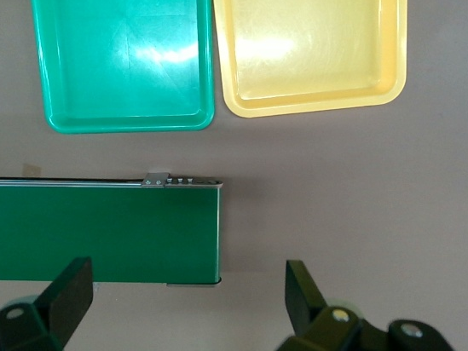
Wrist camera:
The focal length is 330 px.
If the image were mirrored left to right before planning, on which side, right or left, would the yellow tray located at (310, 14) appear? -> left
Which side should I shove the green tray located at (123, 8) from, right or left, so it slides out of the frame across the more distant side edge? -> left
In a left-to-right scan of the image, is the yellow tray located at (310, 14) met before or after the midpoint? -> after
